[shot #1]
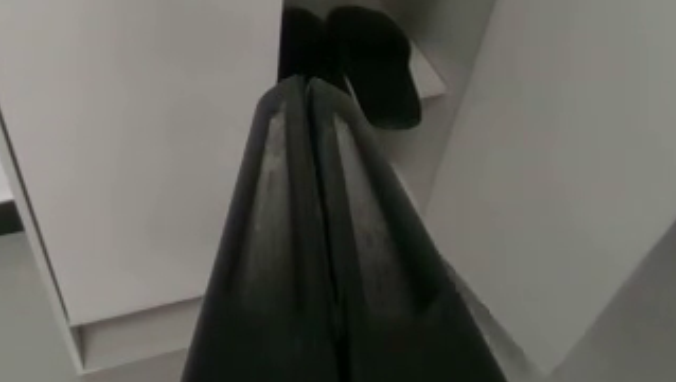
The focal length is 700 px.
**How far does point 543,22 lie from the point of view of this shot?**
69.9 cm

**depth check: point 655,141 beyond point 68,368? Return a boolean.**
false

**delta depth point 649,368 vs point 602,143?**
35.5 cm

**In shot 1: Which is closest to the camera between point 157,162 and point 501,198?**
point 157,162

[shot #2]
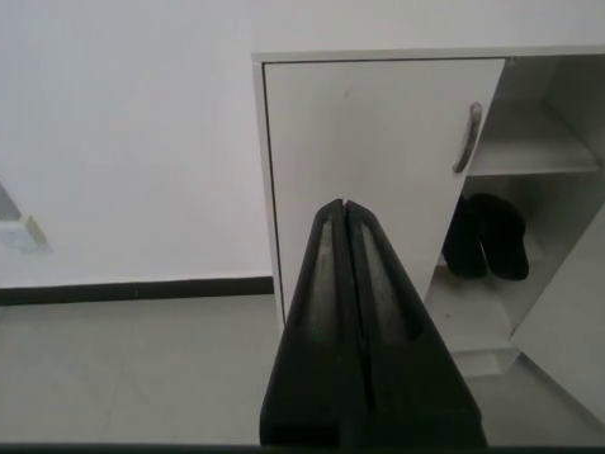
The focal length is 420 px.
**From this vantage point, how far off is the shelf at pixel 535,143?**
64.6 cm

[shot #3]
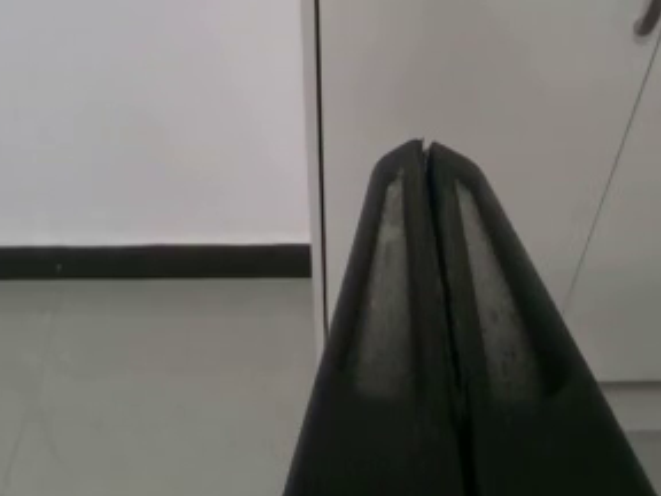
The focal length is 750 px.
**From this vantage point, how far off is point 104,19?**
81.8 cm

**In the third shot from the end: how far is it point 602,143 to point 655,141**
5.4 cm

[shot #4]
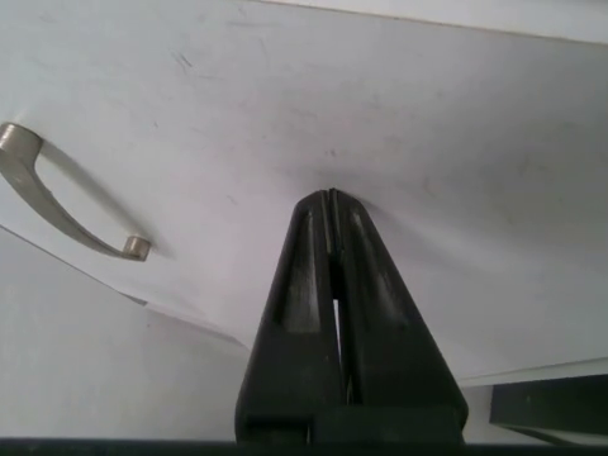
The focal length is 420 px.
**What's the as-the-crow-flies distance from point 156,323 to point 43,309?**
25.3 cm

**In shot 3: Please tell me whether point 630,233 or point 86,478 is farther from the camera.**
point 86,478

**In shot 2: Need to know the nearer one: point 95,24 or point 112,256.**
point 95,24

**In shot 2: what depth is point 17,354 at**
101.0 cm

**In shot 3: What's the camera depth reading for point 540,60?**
52.6 cm

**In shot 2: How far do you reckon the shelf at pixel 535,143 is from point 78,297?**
108.8 cm

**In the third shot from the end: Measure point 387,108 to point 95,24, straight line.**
48.7 cm

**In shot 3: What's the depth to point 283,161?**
97.1 cm

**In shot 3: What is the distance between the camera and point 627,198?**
64.3 cm

